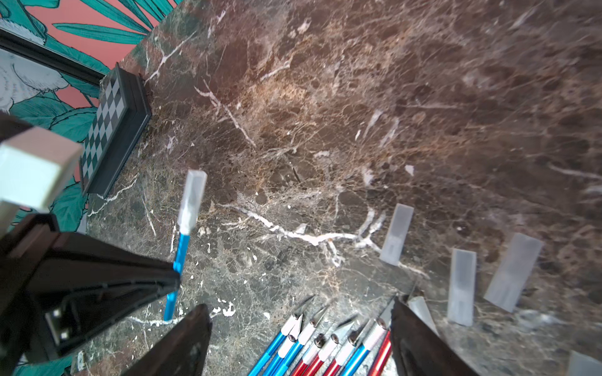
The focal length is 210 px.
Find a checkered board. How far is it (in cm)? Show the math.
Position in the image: (109, 114)
Opposite edges: (84, 184), (120, 80)
Apparent span = √((120 − 84)² + (184 − 80)²) = 110 px
True span ≈ 23.1 cm
Depth = focal length × true span / apparent span = 210 × 23.1 / 110 = 44.1 cm
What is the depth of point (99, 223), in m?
0.49
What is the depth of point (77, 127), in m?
0.58
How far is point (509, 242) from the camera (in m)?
0.12
